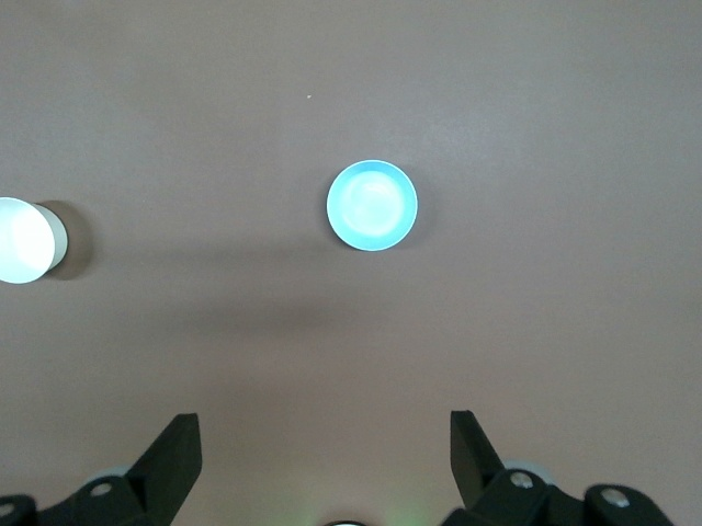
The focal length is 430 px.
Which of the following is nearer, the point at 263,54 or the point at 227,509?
the point at 263,54

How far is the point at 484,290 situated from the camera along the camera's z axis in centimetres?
62.0

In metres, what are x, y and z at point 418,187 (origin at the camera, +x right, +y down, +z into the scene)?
(0.091, -0.108, 0.596)

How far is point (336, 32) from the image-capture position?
0.56 m

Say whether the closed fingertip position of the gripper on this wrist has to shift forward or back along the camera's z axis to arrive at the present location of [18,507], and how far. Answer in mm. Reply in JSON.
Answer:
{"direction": "back", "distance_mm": 67}

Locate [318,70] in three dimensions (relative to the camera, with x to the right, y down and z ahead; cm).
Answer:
(-4.7, -26.3, 57.1)

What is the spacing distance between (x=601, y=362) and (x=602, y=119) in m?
0.35

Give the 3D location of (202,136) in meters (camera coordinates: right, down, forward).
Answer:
(-0.212, -0.180, 0.592)

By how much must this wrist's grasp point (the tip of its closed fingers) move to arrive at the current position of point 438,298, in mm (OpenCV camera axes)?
(135, -10, 460)

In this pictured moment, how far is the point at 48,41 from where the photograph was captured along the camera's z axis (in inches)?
22.67

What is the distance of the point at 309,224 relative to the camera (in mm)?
611

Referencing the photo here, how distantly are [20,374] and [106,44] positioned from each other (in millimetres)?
523

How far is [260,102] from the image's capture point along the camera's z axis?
581 millimetres

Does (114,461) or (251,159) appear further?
(114,461)

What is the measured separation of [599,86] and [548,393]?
0.45 m

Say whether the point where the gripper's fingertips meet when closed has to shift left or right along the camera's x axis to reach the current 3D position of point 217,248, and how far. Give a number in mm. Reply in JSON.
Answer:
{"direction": "left", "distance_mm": 188}

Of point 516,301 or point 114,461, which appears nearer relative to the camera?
point 516,301

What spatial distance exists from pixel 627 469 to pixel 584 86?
0.59 meters

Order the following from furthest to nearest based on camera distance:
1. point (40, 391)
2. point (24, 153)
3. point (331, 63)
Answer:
point (40, 391) → point (24, 153) → point (331, 63)

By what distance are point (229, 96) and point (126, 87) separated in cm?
14.5

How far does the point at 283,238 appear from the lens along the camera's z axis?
24.24 inches

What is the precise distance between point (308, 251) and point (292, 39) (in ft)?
0.94

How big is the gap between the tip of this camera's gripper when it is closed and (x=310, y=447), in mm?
566

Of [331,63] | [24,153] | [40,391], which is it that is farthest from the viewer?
[40,391]

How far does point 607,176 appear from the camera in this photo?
0.58 m

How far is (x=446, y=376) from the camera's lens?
2.118ft

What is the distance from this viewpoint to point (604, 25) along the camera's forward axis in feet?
1.80
